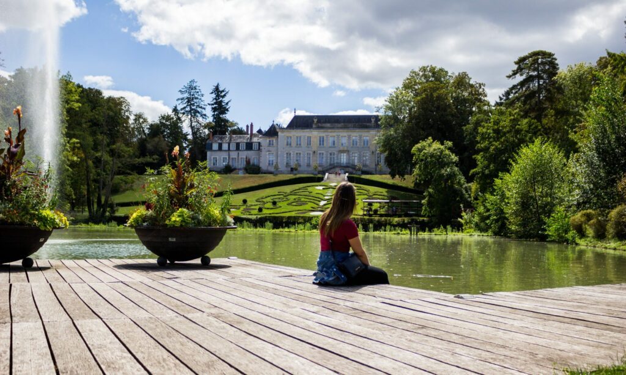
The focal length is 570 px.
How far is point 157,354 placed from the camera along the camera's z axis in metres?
3.00

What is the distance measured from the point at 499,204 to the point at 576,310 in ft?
90.2

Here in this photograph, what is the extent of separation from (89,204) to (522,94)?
37.1 metres

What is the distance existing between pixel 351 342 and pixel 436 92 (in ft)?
171

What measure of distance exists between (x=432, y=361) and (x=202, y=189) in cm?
657

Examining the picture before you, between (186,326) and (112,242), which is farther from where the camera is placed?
(112,242)

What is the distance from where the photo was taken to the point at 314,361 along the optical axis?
9.64ft

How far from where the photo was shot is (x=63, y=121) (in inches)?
1380

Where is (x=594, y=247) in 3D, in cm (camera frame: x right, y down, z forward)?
(1032, 220, 2075)

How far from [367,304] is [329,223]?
1.35m

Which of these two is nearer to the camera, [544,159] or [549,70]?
[544,159]

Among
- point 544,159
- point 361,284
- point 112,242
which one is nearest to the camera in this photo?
point 361,284

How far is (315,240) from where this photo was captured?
2298cm

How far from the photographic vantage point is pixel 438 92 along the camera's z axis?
52.8m

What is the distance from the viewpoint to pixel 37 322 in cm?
376

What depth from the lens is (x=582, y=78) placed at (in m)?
43.1

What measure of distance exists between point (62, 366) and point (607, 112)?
997 inches

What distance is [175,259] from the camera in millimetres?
8680

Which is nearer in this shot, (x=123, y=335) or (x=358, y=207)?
(x=123, y=335)

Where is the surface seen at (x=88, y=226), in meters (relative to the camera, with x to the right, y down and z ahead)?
(-13.74, 2.39, 34.62)

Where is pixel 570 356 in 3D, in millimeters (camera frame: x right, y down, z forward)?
(1416, 927, 3111)

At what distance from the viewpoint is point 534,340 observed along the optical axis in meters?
3.50

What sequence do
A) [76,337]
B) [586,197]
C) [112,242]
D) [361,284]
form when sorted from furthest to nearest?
1. [586,197]
2. [112,242]
3. [361,284]
4. [76,337]
